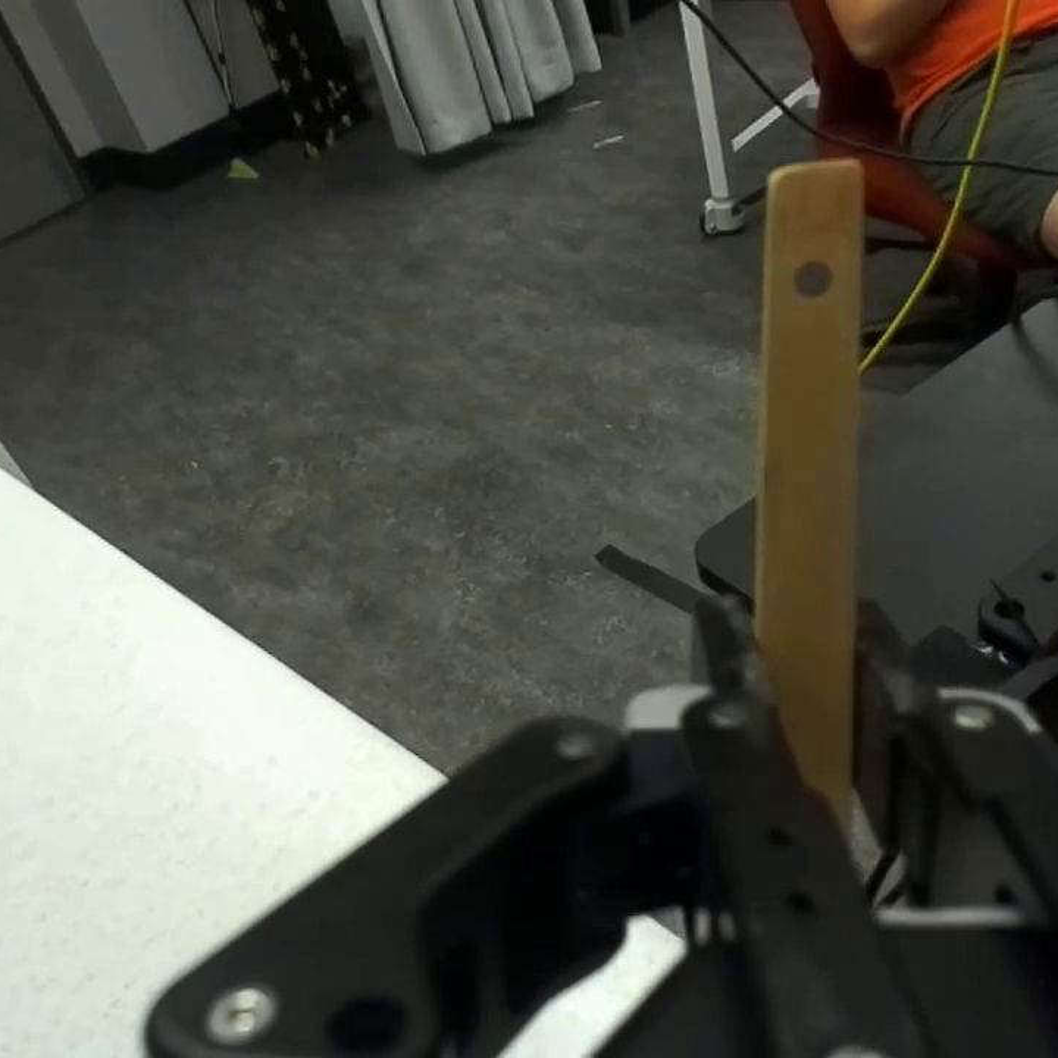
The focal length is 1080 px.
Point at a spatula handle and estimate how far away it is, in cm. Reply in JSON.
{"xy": [810, 443], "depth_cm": 14.6}
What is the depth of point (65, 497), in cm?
265.1
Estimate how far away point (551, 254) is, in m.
3.017
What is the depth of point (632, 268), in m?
2.842
